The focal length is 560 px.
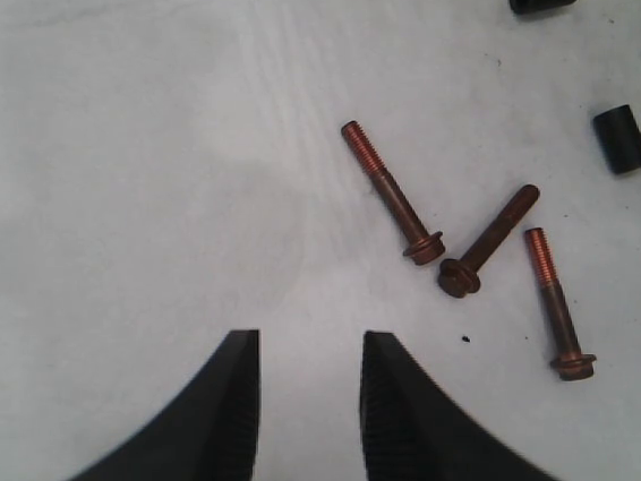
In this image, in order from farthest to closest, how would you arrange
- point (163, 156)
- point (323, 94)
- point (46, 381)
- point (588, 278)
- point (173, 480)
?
point (588, 278) > point (323, 94) > point (163, 156) > point (46, 381) > point (173, 480)

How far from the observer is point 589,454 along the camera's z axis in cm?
27.5

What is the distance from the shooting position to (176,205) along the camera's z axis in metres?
0.23

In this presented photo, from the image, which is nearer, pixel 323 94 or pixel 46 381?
pixel 46 381

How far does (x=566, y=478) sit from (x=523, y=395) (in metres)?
0.04

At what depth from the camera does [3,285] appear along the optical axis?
8.10 inches

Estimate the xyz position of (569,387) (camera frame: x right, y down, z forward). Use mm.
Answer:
(119, 71, 277)

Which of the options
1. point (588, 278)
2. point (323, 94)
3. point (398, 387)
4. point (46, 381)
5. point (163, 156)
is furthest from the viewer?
point (588, 278)

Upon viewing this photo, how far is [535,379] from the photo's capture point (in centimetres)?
27.1

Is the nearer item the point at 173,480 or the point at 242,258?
the point at 173,480

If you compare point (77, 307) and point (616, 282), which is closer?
point (77, 307)

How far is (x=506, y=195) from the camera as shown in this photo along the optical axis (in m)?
0.28

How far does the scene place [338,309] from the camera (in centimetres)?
24.5

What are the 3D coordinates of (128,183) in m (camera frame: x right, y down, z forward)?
(-0.077, -0.023, 0.224)

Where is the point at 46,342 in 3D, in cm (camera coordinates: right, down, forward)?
(-10.1, 3.8, 20.8)

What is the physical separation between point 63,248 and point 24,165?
35mm

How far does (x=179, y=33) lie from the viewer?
239mm

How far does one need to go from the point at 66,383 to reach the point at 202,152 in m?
0.10

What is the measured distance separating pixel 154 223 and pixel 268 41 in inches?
3.87

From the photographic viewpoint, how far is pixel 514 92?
291mm

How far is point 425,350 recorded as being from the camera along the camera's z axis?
256mm

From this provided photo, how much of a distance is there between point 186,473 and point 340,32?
235mm

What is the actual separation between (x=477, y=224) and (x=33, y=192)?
19.6 cm
